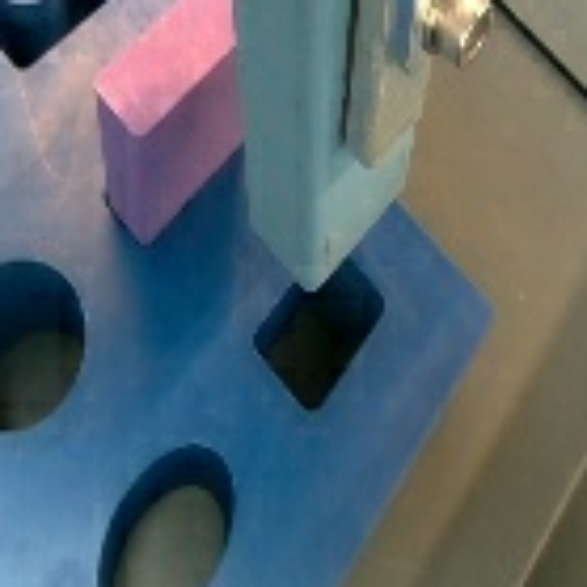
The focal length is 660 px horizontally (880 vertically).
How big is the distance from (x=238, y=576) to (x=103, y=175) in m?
0.110

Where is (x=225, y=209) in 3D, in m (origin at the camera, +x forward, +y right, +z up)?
(0.235, -0.024, 0.023)

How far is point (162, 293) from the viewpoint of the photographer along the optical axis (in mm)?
221

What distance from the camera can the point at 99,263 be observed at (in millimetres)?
221

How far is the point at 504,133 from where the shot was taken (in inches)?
12.95

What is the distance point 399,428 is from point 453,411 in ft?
0.220

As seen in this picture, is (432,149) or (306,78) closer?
(306,78)

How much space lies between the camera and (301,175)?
15.2 cm

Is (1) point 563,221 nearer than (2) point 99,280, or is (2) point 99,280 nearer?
(2) point 99,280

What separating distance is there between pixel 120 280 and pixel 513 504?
0.168 m

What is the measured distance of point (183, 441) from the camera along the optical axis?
208 millimetres

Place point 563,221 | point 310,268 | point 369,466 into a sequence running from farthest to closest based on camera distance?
point 563,221
point 369,466
point 310,268

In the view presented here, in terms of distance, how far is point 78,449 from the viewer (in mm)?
203

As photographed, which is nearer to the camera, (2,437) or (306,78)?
(306,78)

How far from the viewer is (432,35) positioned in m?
0.114

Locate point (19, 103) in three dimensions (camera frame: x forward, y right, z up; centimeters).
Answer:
(23.3, -9.9, 5.2)

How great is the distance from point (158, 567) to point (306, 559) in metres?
0.066

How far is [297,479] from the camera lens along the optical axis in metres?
0.211

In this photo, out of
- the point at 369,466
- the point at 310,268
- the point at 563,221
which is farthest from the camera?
the point at 563,221

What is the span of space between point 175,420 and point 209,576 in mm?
58

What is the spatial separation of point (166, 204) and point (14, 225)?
0.052m

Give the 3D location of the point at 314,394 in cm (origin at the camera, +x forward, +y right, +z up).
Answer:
(26.9, 0.8, -3.0)

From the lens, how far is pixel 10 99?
0.766ft
